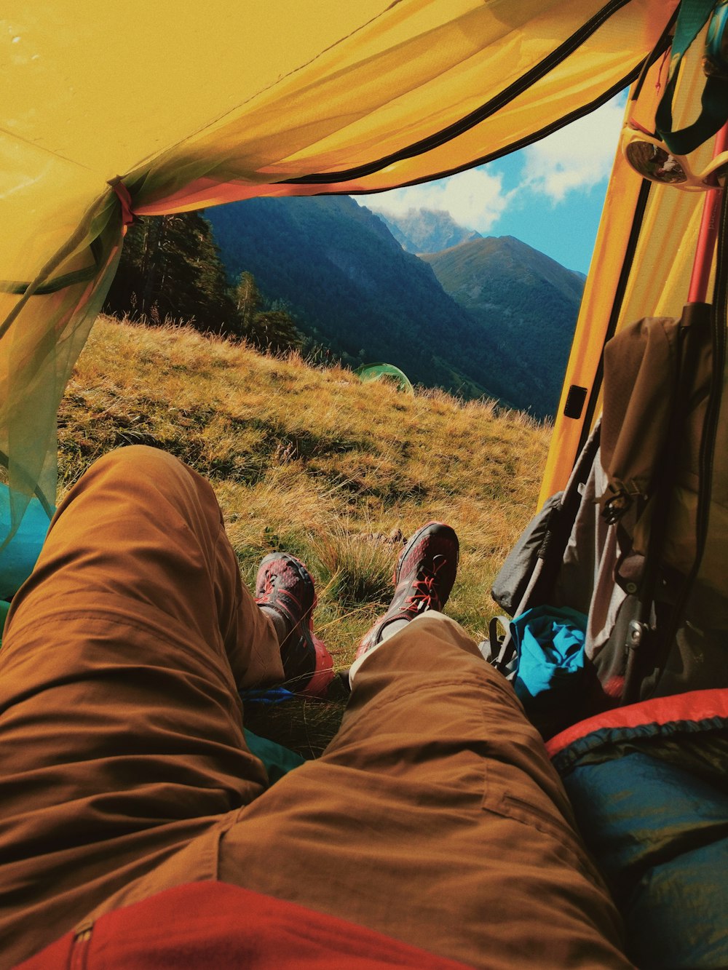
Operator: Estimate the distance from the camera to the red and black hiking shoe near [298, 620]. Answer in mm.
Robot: 1021mm
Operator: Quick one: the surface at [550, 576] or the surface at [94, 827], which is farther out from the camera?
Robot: the surface at [550, 576]
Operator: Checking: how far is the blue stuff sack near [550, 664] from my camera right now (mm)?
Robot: 884mm
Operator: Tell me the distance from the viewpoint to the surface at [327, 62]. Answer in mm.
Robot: 834mm
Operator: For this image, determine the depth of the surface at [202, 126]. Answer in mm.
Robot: 852mm
